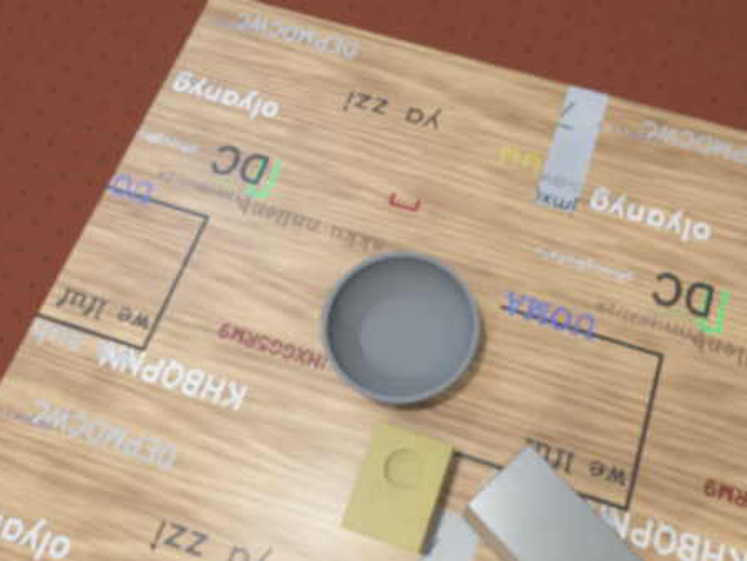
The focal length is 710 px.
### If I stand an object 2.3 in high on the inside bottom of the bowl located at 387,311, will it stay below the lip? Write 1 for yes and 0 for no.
0

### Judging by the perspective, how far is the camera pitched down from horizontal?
68 degrees

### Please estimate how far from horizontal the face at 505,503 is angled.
0 degrees

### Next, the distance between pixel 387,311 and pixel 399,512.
5.9 in

